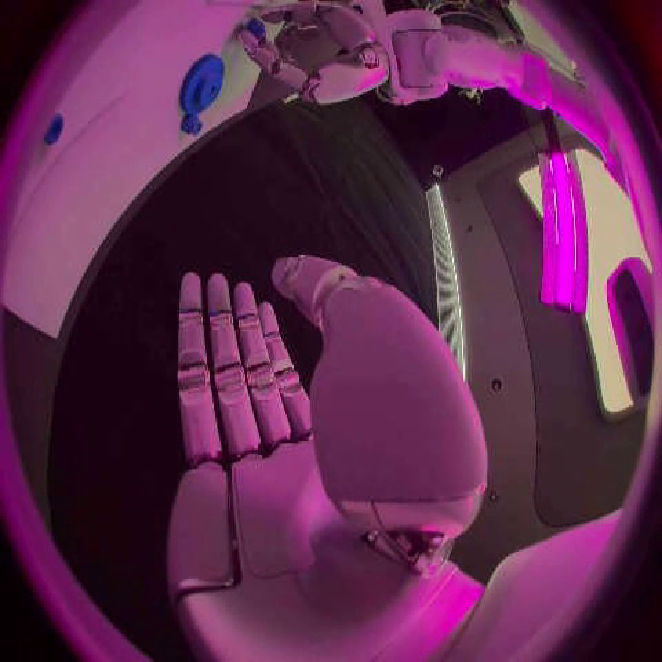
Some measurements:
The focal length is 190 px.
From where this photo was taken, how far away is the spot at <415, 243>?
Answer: 165.4 cm
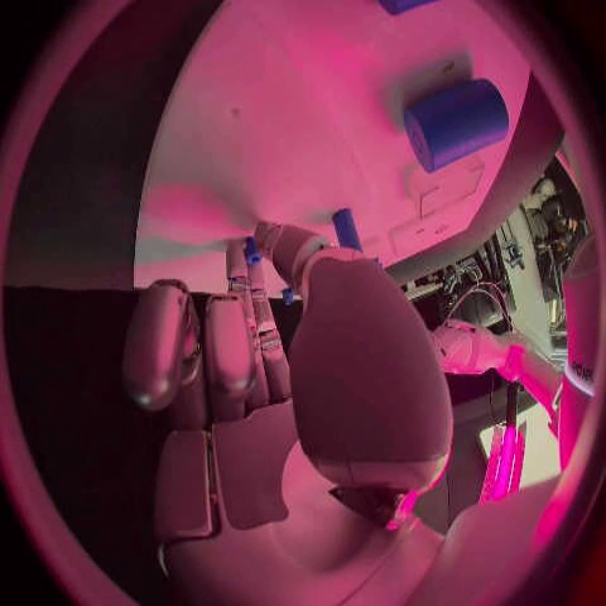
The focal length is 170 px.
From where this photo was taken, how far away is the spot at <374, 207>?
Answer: 13.9 cm
